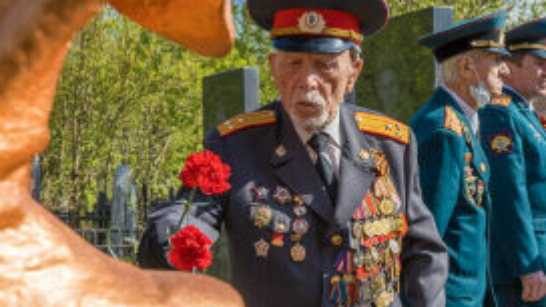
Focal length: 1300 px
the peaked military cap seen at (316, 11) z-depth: 2.83 meters.
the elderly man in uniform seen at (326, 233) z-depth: 2.71 meters.
